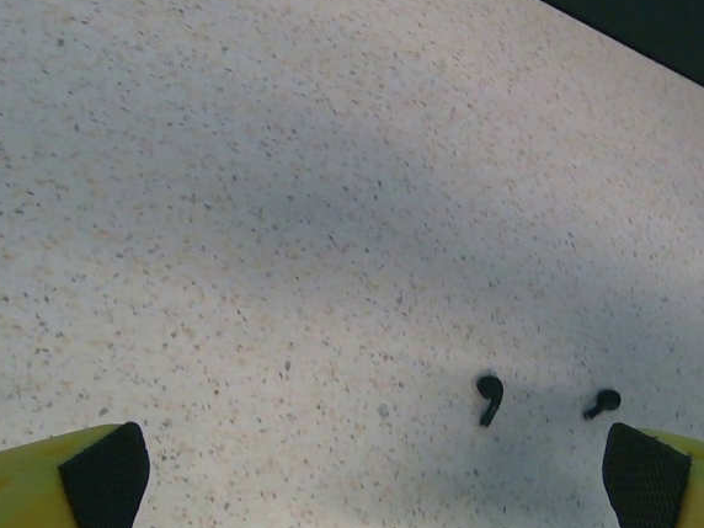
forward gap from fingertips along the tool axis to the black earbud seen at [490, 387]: 17.9 cm
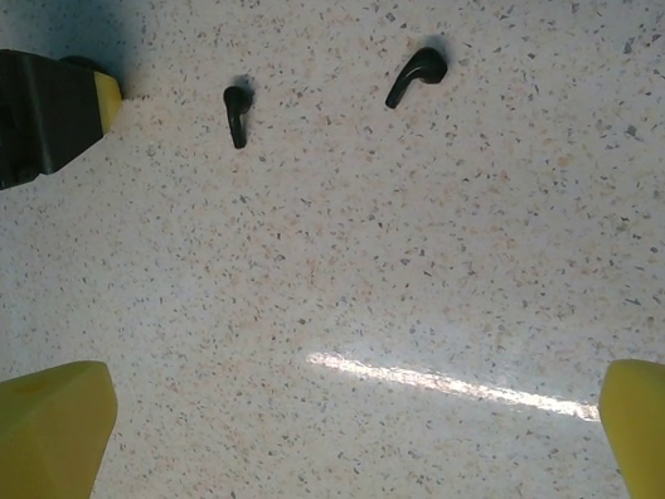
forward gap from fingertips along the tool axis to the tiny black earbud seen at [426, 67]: 14.5 cm
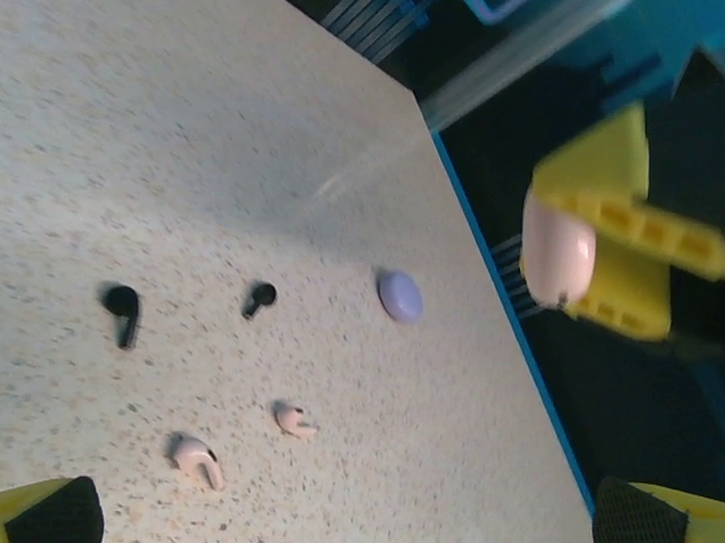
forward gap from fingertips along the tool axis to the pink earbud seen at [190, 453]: 12.3 cm
